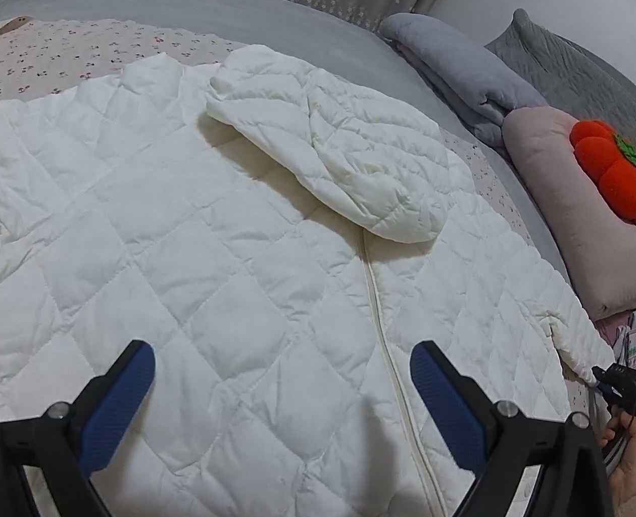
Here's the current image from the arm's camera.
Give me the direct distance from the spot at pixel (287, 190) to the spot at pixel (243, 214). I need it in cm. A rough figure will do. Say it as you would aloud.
four centimetres

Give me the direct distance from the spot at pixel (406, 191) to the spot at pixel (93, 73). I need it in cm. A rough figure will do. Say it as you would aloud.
thirty centimetres

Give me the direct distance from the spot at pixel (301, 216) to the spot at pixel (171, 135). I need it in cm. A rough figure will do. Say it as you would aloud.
ten centimetres

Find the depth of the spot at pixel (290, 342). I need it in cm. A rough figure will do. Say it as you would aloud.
thirteen centimetres

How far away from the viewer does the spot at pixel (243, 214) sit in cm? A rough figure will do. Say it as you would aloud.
seventeen centimetres

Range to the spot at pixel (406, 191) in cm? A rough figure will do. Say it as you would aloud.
nineteen centimetres

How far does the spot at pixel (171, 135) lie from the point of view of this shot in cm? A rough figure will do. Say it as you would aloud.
eighteen centimetres

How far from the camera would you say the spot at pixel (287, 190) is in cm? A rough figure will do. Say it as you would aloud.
nineteen centimetres

